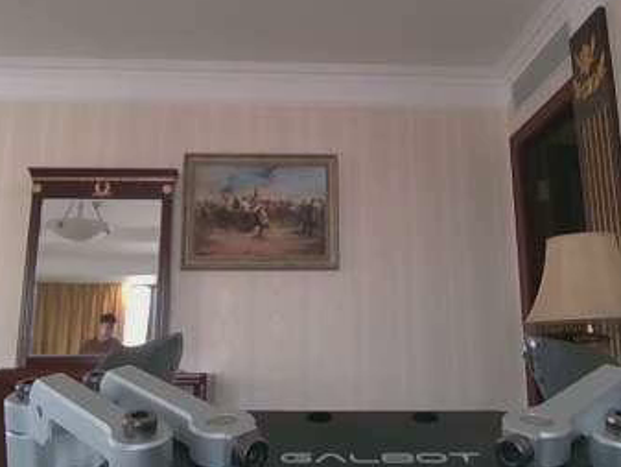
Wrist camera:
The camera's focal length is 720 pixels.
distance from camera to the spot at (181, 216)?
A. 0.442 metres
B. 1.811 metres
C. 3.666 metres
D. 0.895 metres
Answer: C
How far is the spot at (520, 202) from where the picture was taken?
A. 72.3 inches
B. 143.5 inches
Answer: B
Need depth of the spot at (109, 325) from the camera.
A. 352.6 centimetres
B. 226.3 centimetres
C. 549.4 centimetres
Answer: A
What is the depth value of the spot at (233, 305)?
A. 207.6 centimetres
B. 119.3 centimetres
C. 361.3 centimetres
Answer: C
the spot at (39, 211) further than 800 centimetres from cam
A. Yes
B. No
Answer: B
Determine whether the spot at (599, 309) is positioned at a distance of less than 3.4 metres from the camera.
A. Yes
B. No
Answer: A
